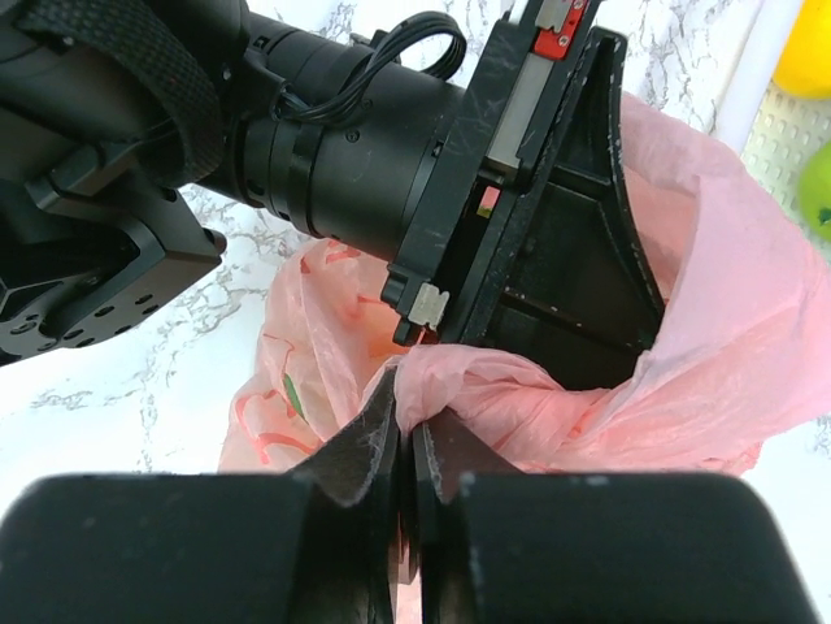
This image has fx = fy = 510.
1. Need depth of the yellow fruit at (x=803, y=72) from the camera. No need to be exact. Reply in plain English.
The camera is separated from the yellow fruit at (x=803, y=72) by 32 cm.
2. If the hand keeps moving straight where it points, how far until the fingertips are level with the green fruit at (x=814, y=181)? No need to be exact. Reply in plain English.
The forward offset of the green fruit at (x=814, y=181) from the gripper's fingertips along the approach axis is 18 cm.
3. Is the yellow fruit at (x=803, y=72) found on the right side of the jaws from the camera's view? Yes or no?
Yes.
